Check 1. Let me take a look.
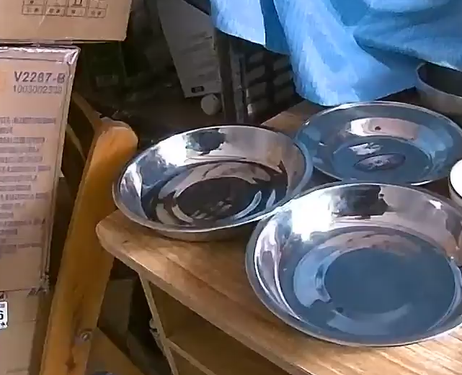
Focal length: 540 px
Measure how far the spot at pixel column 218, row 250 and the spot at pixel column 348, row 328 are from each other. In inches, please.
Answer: approximately 4.8 inches
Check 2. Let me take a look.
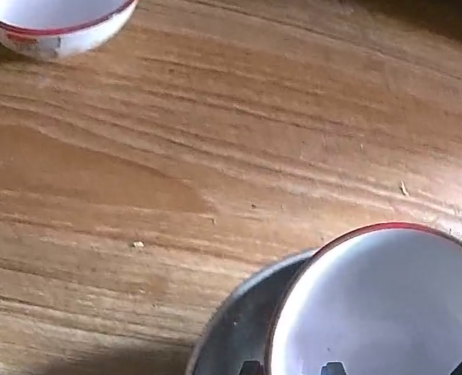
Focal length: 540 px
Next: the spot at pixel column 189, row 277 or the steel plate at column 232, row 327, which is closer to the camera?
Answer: the steel plate at column 232, row 327
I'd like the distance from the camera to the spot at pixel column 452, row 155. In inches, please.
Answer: approximately 11.5 inches
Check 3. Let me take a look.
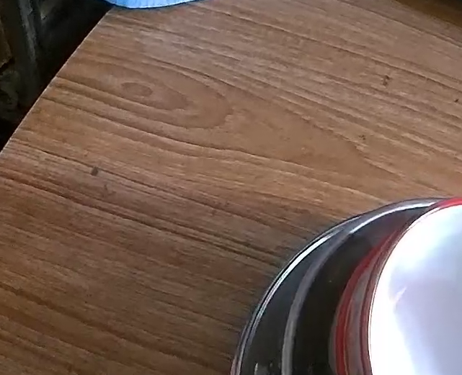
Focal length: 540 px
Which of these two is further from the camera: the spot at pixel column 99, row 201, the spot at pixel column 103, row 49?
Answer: the spot at pixel column 103, row 49
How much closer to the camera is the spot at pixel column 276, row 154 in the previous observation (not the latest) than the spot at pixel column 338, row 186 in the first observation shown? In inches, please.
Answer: 5.4 inches
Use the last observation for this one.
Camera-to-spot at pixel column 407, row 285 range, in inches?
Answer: approximately 6.1 inches
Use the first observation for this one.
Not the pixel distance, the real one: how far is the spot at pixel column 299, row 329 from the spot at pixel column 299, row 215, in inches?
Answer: approximately 4.3 inches
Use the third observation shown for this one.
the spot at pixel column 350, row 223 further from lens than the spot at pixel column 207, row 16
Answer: no
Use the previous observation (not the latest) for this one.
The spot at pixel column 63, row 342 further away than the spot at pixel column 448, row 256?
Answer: yes
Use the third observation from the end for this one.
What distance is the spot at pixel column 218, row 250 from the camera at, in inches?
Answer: approximately 15.9 inches
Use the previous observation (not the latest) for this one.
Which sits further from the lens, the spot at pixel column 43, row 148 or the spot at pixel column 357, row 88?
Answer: the spot at pixel column 357, row 88
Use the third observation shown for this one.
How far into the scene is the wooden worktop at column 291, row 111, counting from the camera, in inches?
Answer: approximately 11.1 inches
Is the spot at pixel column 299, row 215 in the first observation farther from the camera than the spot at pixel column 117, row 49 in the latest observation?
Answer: yes
